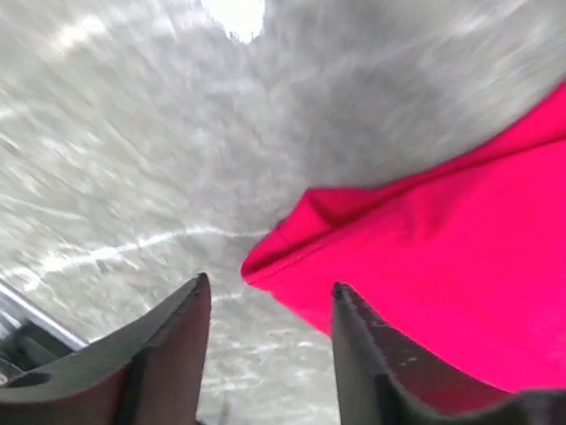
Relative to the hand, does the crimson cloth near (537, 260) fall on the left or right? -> Right.
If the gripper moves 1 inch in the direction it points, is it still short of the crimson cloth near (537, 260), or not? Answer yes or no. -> Yes.
